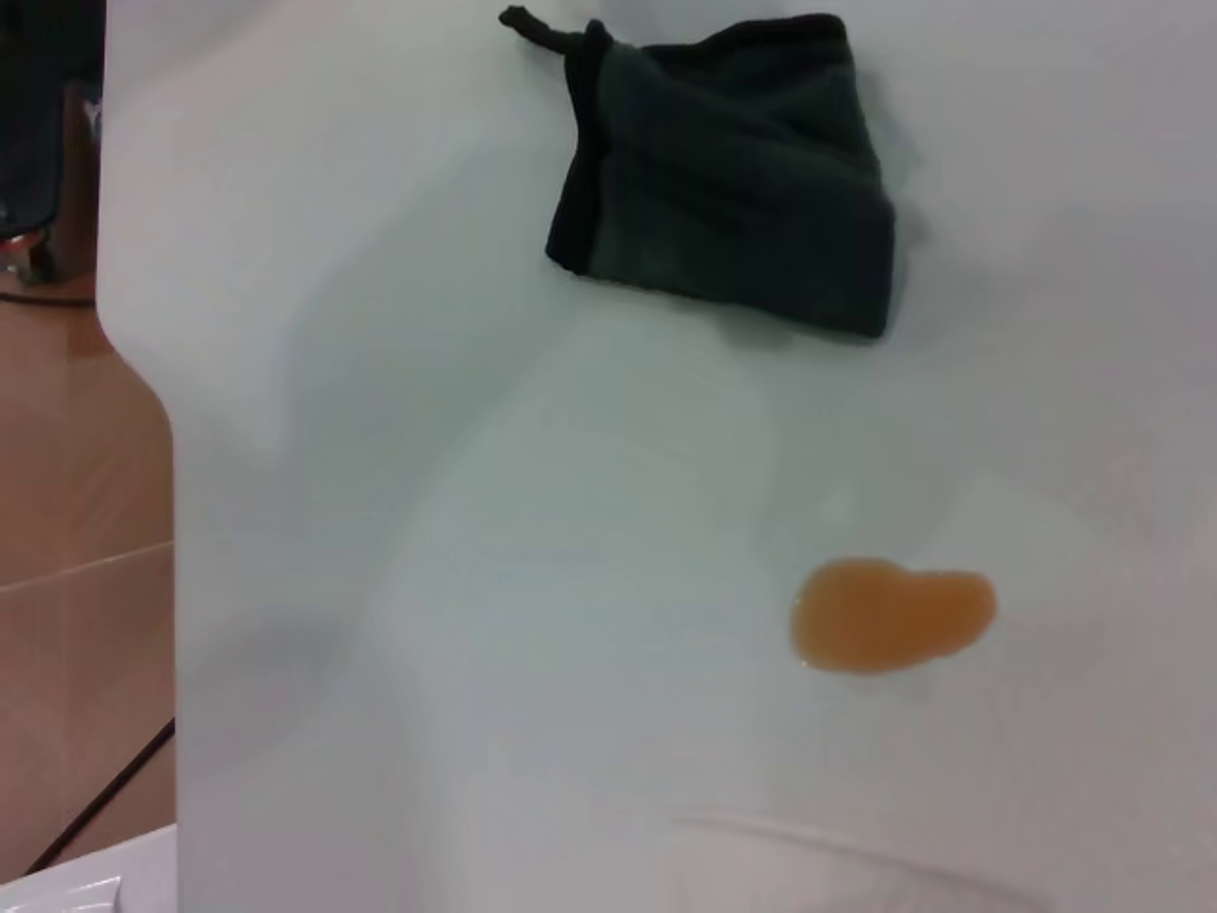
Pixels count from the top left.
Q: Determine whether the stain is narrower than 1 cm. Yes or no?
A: No.
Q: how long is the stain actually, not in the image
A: Approx. 5.0 cm.
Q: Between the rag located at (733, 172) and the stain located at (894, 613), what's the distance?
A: Approx. 13.5 cm.
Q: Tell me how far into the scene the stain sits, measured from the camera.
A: Approx. 29.2 cm.
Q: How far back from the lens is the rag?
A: Approx. 33.5 cm.
